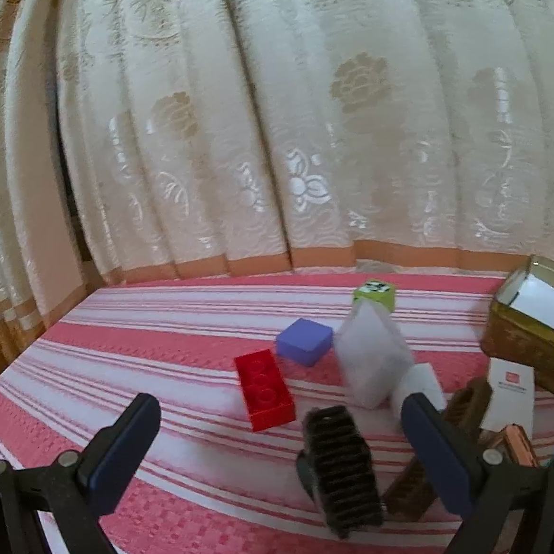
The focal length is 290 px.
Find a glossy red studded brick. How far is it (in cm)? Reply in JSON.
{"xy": [265, 389], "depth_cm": 20.0}
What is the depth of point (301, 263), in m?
0.413
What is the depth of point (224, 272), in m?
0.450
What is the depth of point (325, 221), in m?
0.362
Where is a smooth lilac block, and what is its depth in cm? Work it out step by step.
Location: (305, 340)
Edge pixels: (296, 364), (311, 320)
Size in pixels = sqrt((311 - 296)**2 + (364 - 320)**2) = 46 px
True size ~ 4.4 cm
Distance = focal length * true size / size in pixels = 290 * 4.4 / 46 = 27.7 cm
